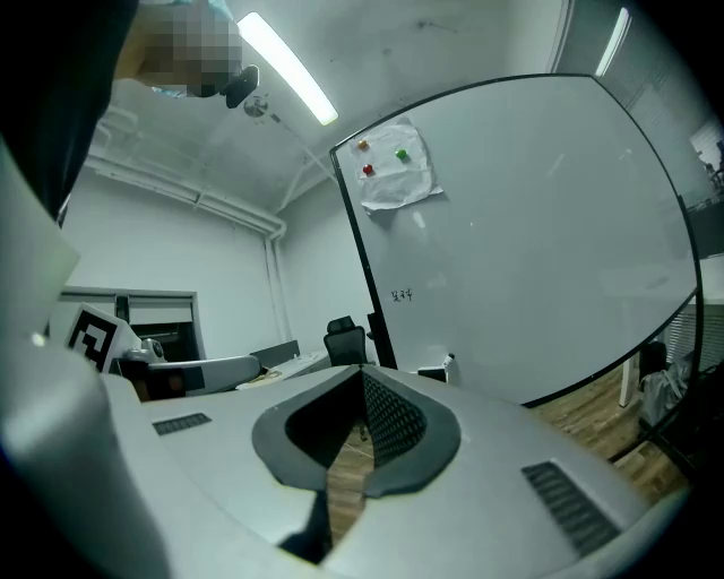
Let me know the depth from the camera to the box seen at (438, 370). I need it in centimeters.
29.9 cm
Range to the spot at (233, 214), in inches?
76.8 in
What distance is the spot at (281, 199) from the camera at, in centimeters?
258.4 cm
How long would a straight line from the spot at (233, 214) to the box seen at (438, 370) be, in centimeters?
279.6 cm
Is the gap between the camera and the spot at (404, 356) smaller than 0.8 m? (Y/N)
Y
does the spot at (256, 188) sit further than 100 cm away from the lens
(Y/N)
Y
